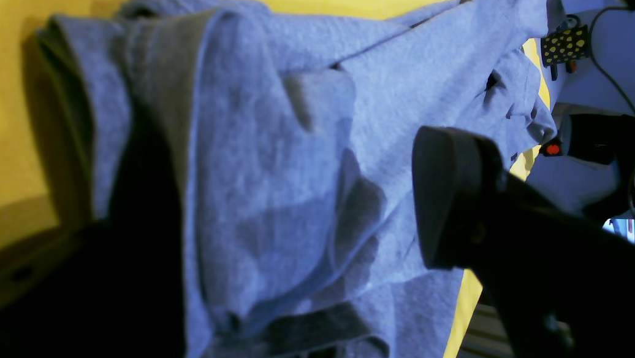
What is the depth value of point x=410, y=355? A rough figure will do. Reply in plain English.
Point x=410, y=355 lies at roughly 16 cm from the camera.
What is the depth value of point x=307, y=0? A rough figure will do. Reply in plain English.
Point x=307, y=0 lies at roughly 14 cm from the camera.
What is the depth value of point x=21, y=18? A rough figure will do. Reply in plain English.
Point x=21, y=18 lies at roughly 8 cm from the camera.
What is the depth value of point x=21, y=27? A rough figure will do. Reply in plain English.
Point x=21, y=27 lies at roughly 8 cm from the camera.
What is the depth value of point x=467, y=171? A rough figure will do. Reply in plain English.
Point x=467, y=171 lies at roughly 8 cm from the camera.
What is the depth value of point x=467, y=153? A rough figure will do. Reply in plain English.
Point x=467, y=153 lies at roughly 8 cm from the camera.
